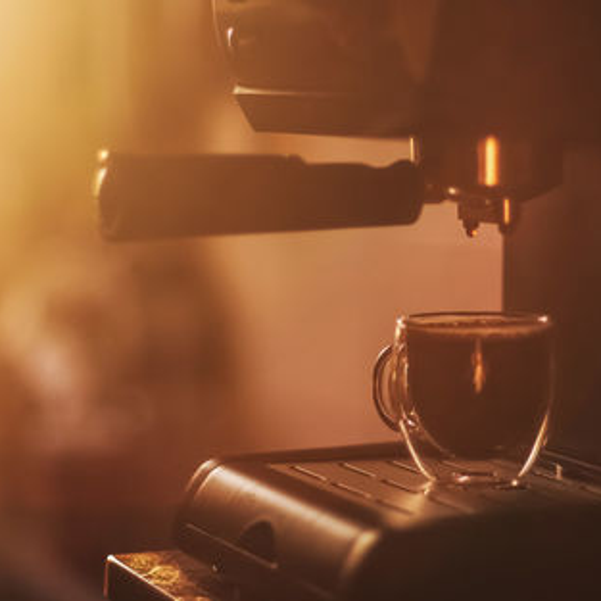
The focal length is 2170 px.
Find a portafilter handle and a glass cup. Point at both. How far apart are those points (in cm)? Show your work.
Portafilter handle: pixel (248, 194), depth ≈ 80.6 cm
Glass cup: pixel (469, 394), depth ≈ 85.9 cm
Gap in the image plane ≈ 11.2 cm
Depth gap = 85.9 − 80.6 = 5.3 cm
Distance = √(gap in the image plane² + depth gap²) = √(11.2² + 5.3²) = 12.4 cm
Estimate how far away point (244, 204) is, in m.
0.806
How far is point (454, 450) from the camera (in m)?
0.870
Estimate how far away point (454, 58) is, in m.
0.817
